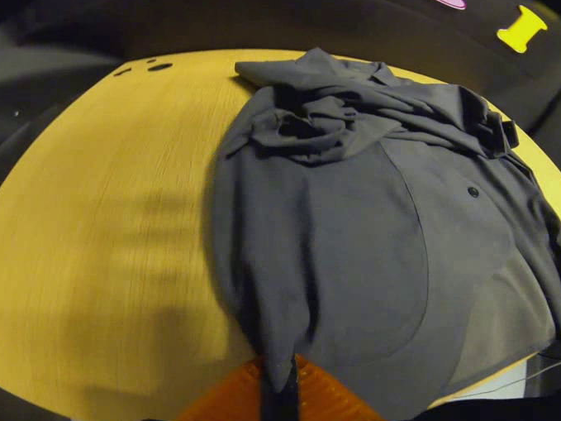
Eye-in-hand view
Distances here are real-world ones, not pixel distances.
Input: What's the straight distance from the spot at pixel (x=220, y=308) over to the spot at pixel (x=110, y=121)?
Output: Approximately 327 mm
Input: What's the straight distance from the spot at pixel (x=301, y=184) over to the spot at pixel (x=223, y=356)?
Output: Approximately 147 mm
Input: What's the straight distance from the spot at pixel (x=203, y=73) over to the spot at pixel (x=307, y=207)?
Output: Approximately 404 mm
